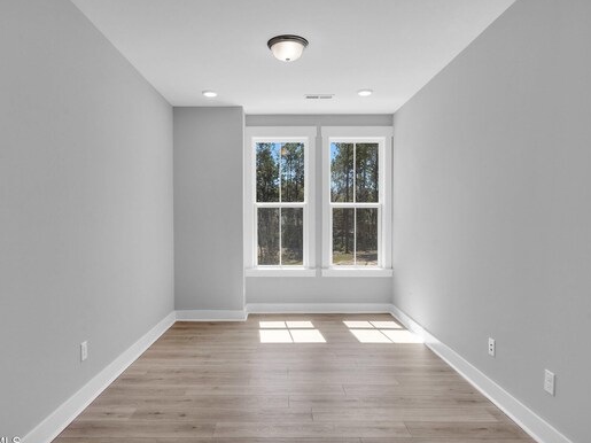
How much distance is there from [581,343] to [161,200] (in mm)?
3790

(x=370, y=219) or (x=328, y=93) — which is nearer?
(x=328, y=93)

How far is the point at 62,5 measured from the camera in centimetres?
237

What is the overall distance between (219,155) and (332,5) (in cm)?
264

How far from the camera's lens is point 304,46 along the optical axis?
10.1 feet

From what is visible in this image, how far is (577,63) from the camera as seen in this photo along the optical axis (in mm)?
2002

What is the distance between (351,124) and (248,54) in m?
2.27

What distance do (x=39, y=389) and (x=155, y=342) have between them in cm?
190

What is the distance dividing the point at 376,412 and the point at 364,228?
9.94ft

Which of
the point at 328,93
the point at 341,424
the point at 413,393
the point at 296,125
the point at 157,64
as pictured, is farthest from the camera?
the point at 296,125

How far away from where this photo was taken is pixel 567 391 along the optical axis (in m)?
2.09

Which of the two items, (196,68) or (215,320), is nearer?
(196,68)

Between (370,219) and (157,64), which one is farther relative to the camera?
(370,219)

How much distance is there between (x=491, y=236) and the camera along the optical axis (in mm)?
2817

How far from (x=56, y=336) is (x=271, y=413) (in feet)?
4.45

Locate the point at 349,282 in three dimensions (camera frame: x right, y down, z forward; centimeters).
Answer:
(69, 79, 529)

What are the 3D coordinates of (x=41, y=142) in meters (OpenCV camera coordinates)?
(-1.38, -0.43, 2.18)

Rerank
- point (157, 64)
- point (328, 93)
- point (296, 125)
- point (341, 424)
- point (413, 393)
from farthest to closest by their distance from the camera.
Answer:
point (296, 125) > point (328, 93) > point (157, 64) > point (413, 393) > point (341, 424)

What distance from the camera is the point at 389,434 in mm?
2333

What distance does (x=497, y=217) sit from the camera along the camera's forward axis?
274 centimetres

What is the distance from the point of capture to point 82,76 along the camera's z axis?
2.63 meters

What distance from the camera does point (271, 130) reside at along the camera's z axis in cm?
520

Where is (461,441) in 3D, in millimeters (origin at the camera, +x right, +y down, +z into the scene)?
(914, 1210, 2275)
